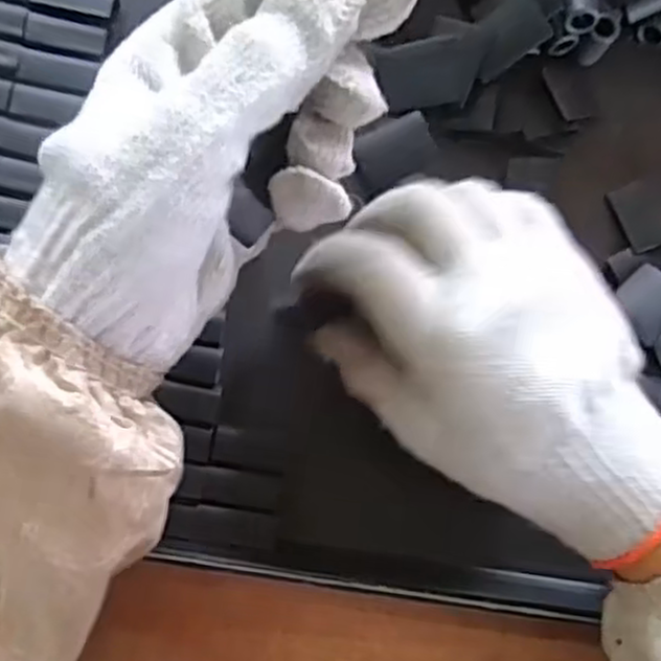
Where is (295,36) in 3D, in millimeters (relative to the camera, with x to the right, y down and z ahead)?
(-10, -77, 223)

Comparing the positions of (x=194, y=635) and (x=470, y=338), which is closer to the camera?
(x=470, y=338)

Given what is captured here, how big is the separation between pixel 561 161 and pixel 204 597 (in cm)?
24.0

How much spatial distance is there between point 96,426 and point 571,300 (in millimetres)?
161

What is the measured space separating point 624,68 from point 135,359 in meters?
0.264

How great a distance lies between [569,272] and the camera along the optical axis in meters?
0.282

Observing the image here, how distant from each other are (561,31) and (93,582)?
0.945ft

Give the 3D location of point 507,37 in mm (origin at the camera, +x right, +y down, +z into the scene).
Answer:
(72, -118, 343)

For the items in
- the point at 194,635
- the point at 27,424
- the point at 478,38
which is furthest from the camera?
the point at 478,38

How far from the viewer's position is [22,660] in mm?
232

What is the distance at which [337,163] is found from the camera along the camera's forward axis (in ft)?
0.818

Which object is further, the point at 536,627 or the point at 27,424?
the point at 536,627

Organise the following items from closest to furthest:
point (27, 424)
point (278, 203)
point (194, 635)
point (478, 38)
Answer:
point (27, 424)
point (278, 203)
point (194, 635)
point (478, 38)

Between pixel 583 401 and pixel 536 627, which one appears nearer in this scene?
pixel 583 401

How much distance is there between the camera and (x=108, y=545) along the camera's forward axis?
0.225 m

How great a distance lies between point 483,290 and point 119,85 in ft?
0.414

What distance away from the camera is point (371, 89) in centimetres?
24.8

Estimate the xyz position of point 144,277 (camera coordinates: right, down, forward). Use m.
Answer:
(-0.052, -0.014, 0.222)

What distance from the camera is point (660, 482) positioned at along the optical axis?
0.867ft

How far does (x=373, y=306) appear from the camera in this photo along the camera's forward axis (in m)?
0.270

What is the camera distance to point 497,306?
0.261m

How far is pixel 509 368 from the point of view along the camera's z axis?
256 mm

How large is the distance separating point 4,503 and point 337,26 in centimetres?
16.1
